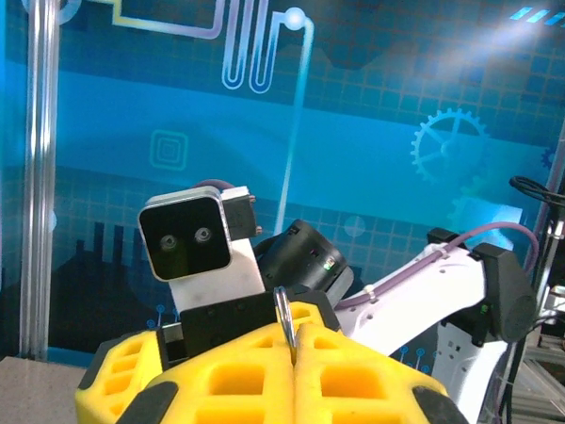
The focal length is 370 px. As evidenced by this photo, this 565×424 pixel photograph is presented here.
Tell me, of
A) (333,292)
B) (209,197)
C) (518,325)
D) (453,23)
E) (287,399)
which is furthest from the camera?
(453,23)

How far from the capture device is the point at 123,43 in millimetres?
702

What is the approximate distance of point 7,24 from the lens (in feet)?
2.07

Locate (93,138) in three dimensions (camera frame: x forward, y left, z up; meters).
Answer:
(0.741, 0.381, 0.149)

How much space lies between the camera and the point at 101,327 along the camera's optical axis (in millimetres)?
820

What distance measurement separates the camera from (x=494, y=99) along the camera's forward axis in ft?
2.25

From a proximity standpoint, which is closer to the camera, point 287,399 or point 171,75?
point 287,399

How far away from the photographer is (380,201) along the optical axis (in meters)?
0.73

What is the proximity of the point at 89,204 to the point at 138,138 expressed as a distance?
7.04 inches

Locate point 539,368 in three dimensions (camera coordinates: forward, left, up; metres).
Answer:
(1.037, -0.741, -0.453)

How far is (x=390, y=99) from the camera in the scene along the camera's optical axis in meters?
0.70

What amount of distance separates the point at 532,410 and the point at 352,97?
831 millimetres

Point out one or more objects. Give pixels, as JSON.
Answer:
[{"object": "keyring", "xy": [284, 309]}]

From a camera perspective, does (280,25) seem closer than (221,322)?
No

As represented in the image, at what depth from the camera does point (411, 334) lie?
0.34 m

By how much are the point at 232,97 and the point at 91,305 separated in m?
0.55

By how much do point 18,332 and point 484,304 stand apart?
893 millimetres

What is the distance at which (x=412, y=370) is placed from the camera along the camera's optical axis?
6.8 centimetres
